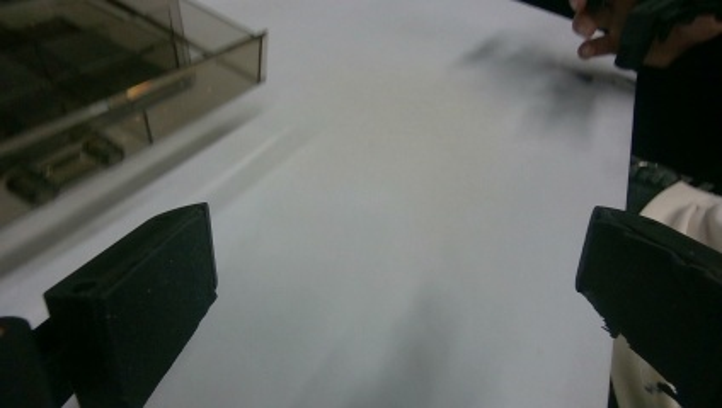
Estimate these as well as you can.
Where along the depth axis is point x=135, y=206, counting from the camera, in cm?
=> 18.1
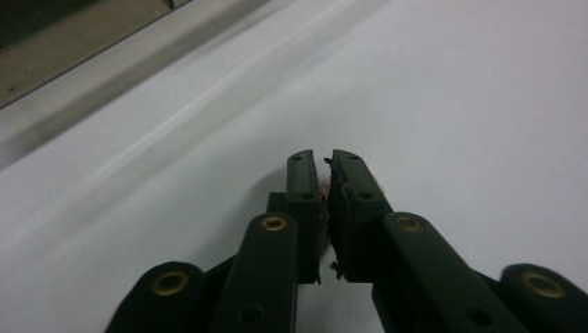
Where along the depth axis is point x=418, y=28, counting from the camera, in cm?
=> 15.0
